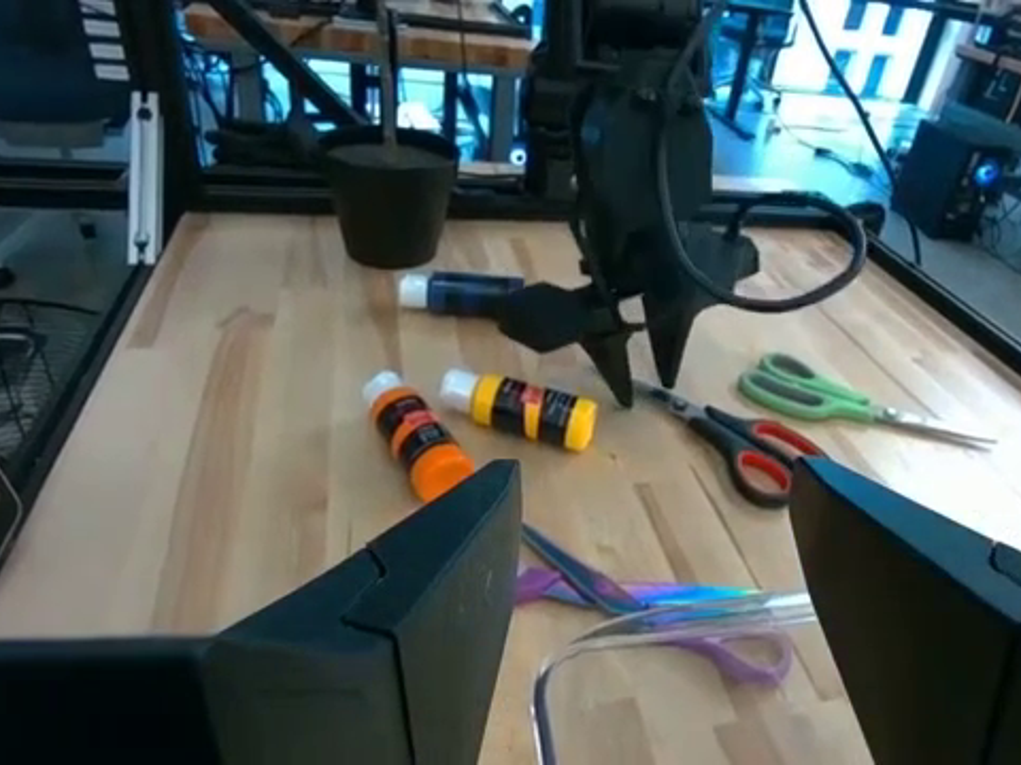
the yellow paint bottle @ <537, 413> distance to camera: 0.434 metres
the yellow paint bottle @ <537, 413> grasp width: 0.032 metres
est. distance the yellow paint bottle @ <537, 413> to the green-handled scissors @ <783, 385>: 0.207 metres
